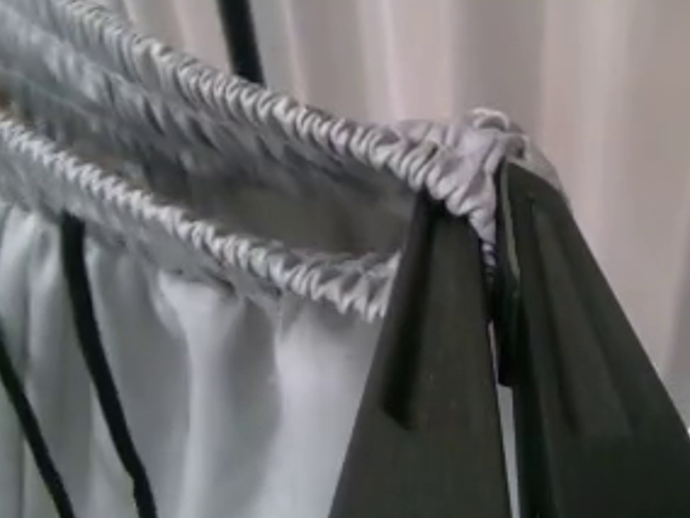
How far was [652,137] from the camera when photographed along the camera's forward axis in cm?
109.2

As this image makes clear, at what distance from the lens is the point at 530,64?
1.197 m

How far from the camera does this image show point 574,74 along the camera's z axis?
1.137 meters

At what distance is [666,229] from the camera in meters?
1.161

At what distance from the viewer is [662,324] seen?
4.085 ft

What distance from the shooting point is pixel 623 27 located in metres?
1.032

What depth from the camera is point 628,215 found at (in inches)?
47.40

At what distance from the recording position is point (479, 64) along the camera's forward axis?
3.923ft
